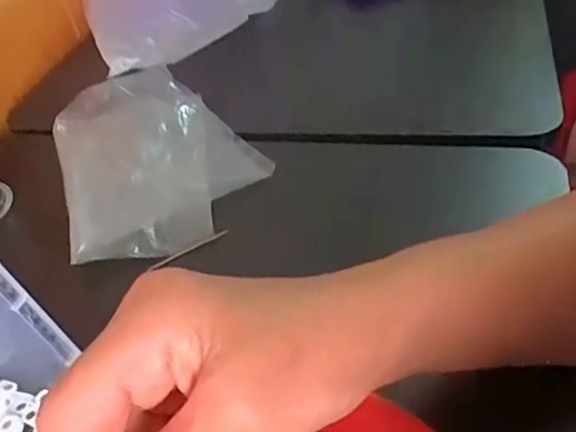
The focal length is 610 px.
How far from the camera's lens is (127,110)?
53.7cm

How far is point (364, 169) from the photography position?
1.608 ft

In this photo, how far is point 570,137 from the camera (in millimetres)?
1375

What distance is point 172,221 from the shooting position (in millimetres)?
425

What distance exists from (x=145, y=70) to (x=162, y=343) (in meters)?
0.42

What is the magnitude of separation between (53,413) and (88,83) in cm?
42.5

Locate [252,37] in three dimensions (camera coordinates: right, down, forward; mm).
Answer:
(-37, -188, 641)

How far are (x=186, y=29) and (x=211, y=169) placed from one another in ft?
0.62

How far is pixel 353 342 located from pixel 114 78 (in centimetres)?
42.6

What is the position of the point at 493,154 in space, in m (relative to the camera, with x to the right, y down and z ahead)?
(0.153, -0.046, 0.445)

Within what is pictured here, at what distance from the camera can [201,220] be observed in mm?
426

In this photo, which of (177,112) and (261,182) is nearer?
(261,182)

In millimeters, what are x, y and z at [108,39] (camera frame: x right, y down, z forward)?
(-165, -162, 569)

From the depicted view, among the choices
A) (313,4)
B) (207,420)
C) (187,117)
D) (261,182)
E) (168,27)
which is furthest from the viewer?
(313,4)

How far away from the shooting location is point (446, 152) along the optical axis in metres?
0.46

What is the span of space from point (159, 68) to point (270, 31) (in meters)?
0.15

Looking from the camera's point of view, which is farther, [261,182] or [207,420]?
[261,182]

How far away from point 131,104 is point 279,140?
143 millimetres

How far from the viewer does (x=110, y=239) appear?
1.352 ft

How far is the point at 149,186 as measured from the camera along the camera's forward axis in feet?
1.48

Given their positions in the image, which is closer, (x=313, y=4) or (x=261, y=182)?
(x=261, y=182)

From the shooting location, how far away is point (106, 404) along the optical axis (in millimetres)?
188

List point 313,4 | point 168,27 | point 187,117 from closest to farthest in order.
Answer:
point 187,117 < point 168,27 < point 313,4
